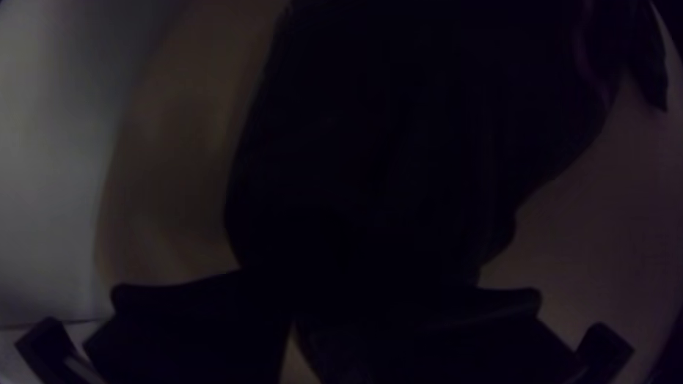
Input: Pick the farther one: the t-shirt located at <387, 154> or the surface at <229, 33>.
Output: surface at <229, 33>
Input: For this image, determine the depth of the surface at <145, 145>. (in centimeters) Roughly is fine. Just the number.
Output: 23
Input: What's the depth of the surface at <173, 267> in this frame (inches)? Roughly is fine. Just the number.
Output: 8
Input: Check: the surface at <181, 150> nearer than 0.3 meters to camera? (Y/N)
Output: Y
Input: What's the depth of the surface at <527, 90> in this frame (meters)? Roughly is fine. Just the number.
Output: 0.10
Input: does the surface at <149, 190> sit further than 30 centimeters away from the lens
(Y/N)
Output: N
